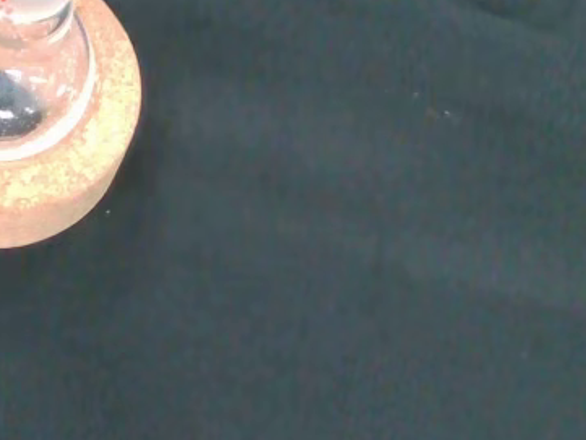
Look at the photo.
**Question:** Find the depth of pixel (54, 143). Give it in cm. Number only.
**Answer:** 25.4

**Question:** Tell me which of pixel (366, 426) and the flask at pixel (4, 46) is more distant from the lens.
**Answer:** pixel (366, 426)

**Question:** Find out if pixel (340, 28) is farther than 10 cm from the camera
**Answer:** Yep

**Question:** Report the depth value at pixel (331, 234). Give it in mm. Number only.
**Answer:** 311

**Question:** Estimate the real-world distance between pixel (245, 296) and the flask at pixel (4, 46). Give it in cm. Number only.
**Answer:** 10.3

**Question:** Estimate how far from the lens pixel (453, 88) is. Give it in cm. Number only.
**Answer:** 34.9

